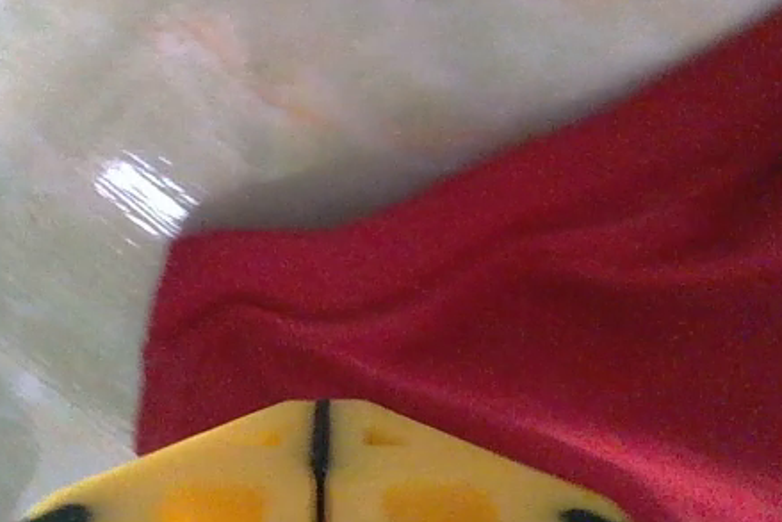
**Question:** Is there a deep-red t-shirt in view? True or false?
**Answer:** True.

